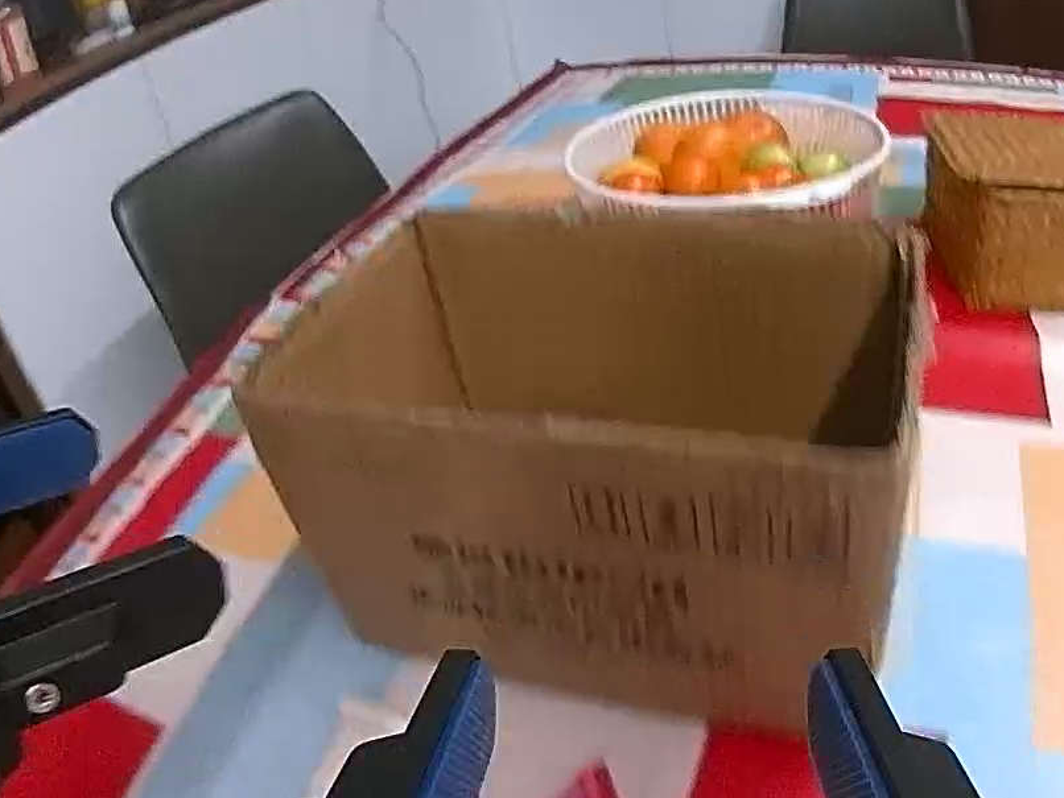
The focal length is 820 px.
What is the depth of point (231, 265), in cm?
86.0
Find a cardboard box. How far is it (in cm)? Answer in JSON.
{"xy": [621, 455], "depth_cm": 22.0}
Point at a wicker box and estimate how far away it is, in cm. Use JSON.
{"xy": [1038, 211], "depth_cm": 46.2}
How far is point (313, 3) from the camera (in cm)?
124.0
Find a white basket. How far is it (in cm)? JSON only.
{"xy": [819, 123], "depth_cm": 67.4}
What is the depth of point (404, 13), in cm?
149.3
